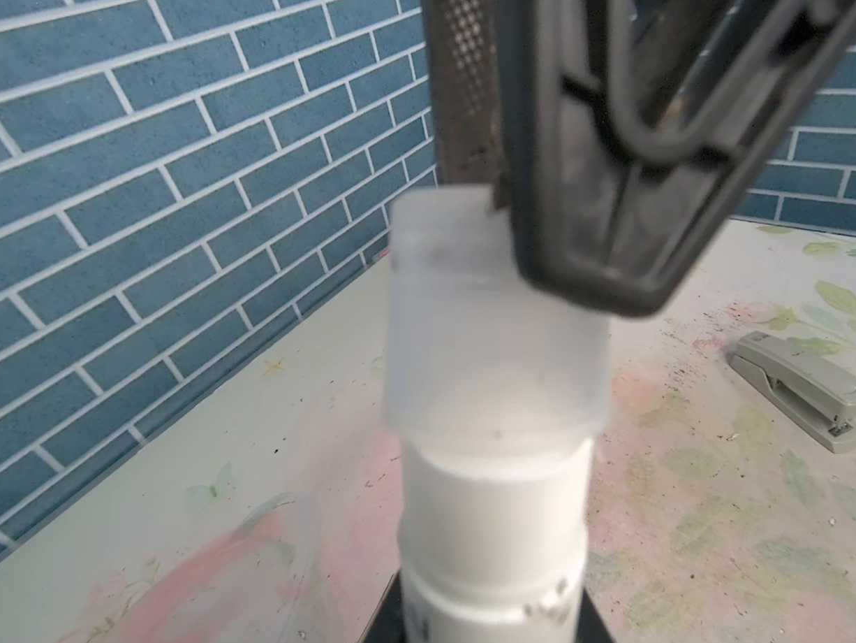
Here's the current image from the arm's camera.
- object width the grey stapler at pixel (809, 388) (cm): 5.0
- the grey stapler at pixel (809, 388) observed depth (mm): 361
